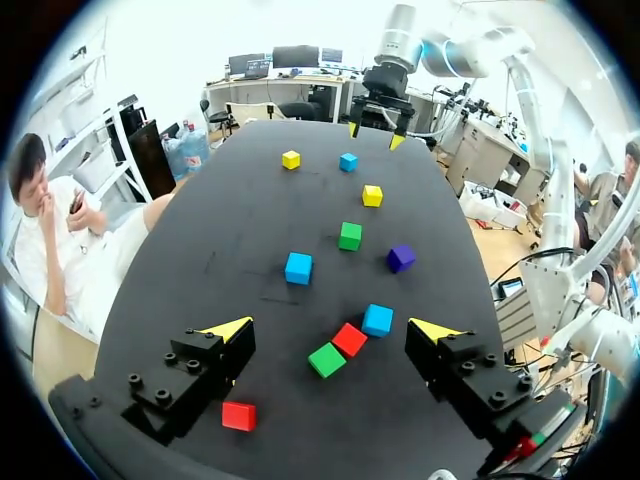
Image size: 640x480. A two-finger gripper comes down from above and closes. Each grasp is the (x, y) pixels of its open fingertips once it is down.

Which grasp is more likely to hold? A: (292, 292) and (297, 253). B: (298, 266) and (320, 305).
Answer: A

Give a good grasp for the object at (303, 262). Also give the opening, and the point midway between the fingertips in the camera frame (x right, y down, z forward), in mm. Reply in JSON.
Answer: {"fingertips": [[281, 268], [318, 276]], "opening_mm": 53, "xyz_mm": [-42, 40, 294]}

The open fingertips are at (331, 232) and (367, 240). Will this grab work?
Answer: Yes

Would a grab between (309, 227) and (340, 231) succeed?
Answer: No

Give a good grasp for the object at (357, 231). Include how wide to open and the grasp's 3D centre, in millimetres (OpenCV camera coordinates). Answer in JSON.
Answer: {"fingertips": [[333, 237], [364, 243]], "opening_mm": 52, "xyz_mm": [31, -6, 338]}

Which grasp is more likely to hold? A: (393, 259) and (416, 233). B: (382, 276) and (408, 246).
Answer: B

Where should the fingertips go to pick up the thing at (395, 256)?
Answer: [[377, 266], [417, 255]]

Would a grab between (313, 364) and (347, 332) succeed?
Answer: No

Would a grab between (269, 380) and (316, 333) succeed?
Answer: No

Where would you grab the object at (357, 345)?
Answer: [[321, 337], [352, 367]]

